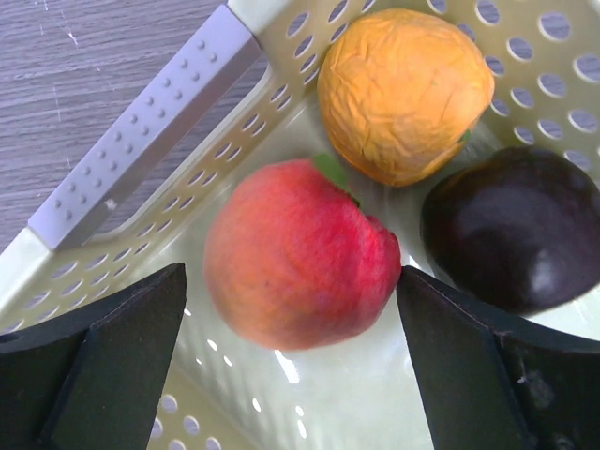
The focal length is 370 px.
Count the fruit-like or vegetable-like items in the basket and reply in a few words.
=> three items
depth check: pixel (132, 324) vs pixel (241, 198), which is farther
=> Pixel (241, 198)
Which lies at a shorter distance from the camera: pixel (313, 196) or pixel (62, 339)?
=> Pixel (62, 339)
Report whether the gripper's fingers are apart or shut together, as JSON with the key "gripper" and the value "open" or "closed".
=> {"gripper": "open"}
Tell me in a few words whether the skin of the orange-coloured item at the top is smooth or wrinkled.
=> wrinkled
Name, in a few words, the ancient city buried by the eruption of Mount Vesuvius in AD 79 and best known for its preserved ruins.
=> Pompeii
